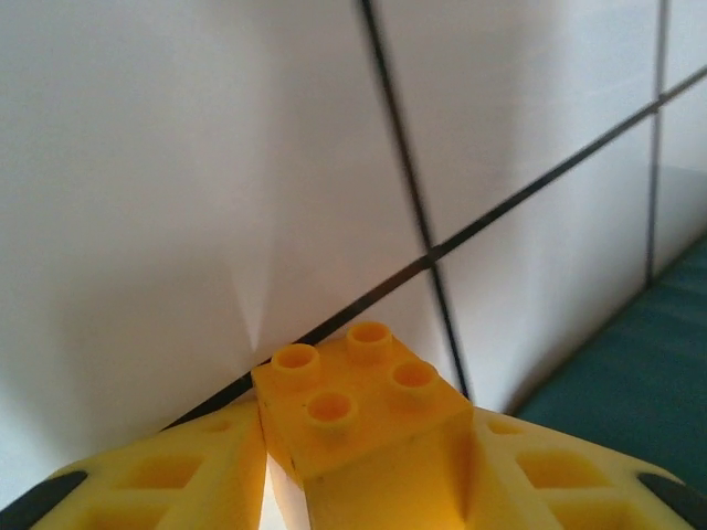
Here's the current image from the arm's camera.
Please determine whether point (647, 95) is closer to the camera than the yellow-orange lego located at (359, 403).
no

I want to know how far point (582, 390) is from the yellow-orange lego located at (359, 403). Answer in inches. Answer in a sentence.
My estimate is 3.9 in.

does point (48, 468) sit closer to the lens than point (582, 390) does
yes

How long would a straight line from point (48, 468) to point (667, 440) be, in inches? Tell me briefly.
5.6 in or so.

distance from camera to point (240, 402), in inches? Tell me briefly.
Roughly 3.5 in.

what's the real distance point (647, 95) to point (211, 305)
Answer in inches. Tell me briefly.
5.6 in

